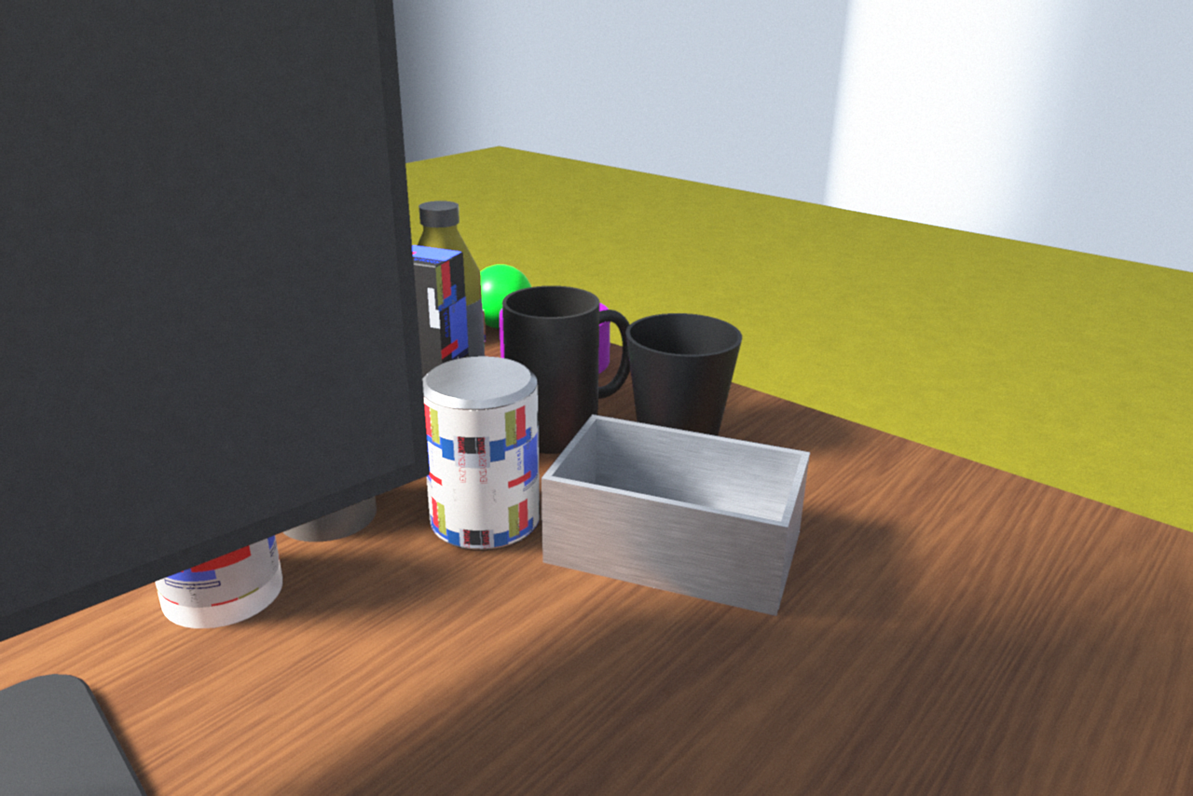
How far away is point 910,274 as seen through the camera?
4.128 meters

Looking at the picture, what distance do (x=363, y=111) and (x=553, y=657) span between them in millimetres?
300

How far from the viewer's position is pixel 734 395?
2.647 feet

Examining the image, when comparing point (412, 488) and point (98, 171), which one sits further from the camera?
point (412, 488)

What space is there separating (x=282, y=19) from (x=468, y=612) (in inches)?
13.09

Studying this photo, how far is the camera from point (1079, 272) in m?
4.185

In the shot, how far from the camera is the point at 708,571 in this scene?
53.9 centimetres

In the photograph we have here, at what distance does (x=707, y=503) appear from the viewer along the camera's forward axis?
2.044ft

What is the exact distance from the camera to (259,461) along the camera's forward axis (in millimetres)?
417

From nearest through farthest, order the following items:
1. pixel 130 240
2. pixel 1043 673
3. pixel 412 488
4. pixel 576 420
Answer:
pixel 130 240 < pixel 1043 673 < pixel 412 488 < pixel 576 420

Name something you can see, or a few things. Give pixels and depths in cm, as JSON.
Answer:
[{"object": "cup", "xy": [682, 377], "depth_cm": 66.0}, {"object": "can", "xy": [482, 452], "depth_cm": 55.4}]

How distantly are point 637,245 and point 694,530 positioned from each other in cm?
405.2

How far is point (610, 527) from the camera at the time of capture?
550 mm

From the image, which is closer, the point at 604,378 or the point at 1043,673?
the point at 1043,673

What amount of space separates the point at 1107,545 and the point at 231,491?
21.56 inches

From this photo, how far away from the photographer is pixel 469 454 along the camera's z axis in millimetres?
554

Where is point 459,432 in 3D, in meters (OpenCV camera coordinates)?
(-0.083, 0.021, 0.548)

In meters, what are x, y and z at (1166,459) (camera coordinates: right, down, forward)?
(1.647, 0.176, 2.608)
